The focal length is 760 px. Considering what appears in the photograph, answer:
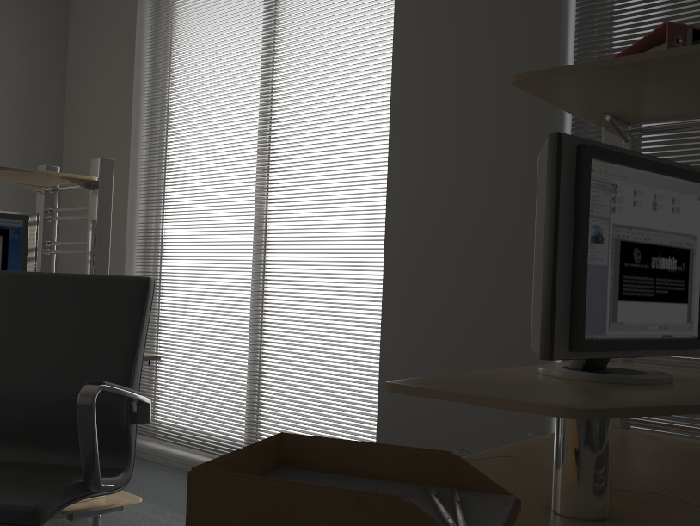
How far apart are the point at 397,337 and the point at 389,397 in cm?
26

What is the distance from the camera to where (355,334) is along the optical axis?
355 centimetres

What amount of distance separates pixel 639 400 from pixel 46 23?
5.03m

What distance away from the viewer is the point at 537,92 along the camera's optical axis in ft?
5.20

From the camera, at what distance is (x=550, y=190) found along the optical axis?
4.13 feet

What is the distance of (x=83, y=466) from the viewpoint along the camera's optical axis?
1847 mm

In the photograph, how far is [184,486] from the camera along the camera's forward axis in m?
3.84

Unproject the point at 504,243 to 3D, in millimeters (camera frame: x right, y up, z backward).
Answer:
(608, 78, -3002)

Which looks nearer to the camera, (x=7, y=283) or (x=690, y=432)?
(x=690, y=432)

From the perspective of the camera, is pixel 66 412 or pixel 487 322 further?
pixel 487 322

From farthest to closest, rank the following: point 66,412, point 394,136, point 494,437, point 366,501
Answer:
1. point 394,136
2. point 494,437
3. point 66,412
4. point 366,501

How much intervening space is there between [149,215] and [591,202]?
387 centimetres

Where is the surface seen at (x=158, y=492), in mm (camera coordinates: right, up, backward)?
(-936, -1123, -3712)

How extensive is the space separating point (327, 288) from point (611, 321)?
2.58m

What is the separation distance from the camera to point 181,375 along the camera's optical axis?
4.56 m

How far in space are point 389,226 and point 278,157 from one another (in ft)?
2.98

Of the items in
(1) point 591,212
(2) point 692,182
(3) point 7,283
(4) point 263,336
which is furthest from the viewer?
(4) point 263,336

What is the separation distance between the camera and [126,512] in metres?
3.37

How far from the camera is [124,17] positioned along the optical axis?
15.8ft

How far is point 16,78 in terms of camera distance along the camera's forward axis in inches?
196

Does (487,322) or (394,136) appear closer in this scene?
(487,322)

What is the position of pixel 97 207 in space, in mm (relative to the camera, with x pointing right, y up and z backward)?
(-1101, 244, -3338)

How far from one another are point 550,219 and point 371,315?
7.97ft
